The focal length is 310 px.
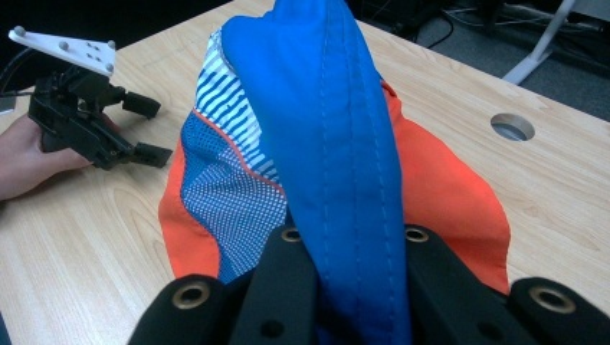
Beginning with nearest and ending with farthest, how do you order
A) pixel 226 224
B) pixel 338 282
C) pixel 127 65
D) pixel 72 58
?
pixel 338 282
pixel 226 224
pixel 72 58
pixel 127 65

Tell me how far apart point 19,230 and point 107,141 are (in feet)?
0.435

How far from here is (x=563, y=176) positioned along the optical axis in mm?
336

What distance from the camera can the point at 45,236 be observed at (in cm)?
31.1

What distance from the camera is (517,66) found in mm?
1400

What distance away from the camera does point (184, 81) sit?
0.465 m

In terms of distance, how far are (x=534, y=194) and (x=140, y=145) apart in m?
0.419

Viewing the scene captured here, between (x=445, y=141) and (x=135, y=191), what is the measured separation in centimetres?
36.0

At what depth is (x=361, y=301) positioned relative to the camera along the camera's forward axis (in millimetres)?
67

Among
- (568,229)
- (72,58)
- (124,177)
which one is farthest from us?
(124,177)

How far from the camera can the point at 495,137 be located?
374 mm

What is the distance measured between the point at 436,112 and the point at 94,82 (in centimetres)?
38.8

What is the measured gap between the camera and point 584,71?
143.0 centimetres

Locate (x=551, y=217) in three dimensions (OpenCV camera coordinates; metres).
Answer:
(0.246, 0.044, 0.307)

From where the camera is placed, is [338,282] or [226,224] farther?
[226,224]

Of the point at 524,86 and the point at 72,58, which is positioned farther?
the point at 524,86

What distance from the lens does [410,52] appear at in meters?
0.489

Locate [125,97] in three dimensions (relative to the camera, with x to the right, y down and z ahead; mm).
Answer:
(-219, -94, 382)

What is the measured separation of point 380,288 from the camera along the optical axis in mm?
67

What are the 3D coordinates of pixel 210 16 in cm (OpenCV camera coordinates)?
(-17.5, -29.5, 58.4)

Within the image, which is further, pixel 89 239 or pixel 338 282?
pixel 89 239

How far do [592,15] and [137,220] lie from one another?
1.782m

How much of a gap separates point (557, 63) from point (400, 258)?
1910 mm
